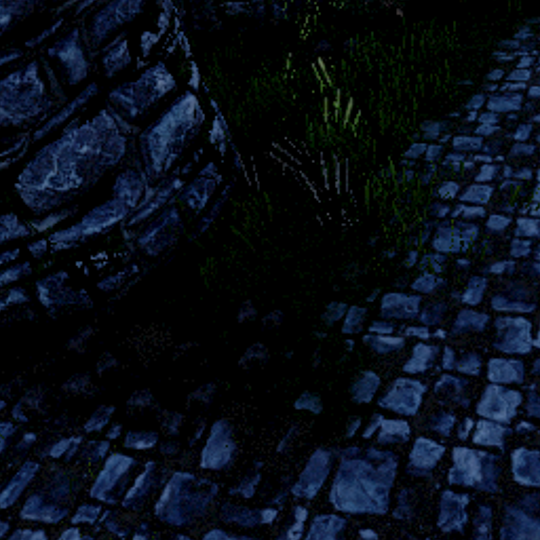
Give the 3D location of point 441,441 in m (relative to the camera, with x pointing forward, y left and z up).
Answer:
(4.59, -1.20, -1.17)

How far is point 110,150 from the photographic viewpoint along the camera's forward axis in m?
6.42

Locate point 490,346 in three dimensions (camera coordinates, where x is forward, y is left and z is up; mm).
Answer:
(5223, -1753, -599)

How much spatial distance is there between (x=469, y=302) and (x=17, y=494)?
3.80 meters

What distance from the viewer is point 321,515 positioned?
173 inches

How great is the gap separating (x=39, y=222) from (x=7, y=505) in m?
2.34

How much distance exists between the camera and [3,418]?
563cm

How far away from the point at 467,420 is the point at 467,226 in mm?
2344

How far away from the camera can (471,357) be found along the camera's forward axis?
203 inches

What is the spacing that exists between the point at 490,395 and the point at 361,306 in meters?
1.40

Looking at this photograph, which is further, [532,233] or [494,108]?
[494,108]

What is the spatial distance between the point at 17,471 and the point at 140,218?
2546 millimetres

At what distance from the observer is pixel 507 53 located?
360 inches

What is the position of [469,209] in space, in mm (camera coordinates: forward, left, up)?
(6637, -2024, 612)

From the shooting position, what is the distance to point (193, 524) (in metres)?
4.61

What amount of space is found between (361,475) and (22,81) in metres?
3.98

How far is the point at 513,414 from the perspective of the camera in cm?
469

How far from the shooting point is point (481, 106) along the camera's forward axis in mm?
8161

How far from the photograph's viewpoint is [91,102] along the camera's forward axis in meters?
6.25
